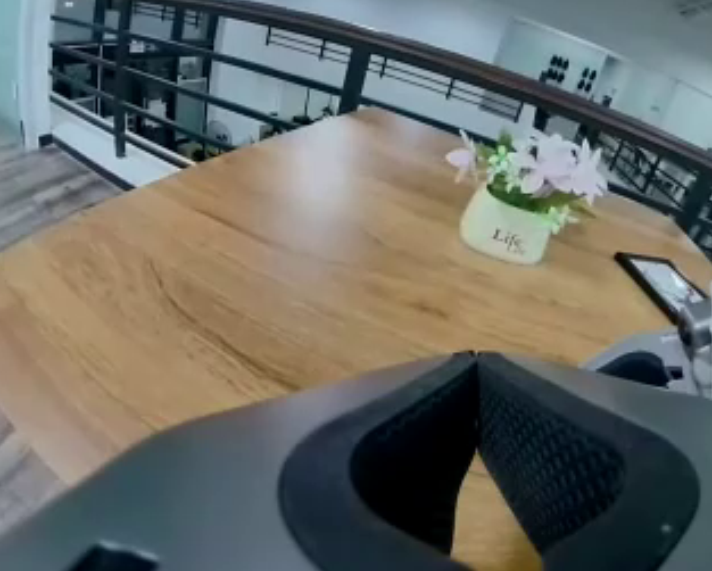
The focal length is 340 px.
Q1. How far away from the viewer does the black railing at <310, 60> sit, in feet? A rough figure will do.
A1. 19 feet

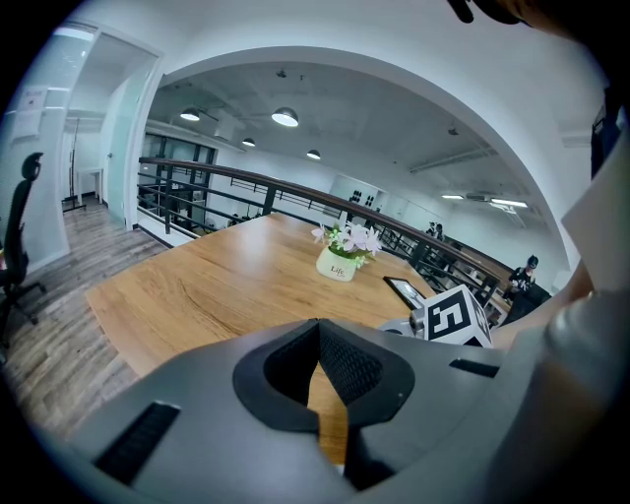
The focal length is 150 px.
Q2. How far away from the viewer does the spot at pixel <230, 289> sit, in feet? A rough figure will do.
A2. 1 foot

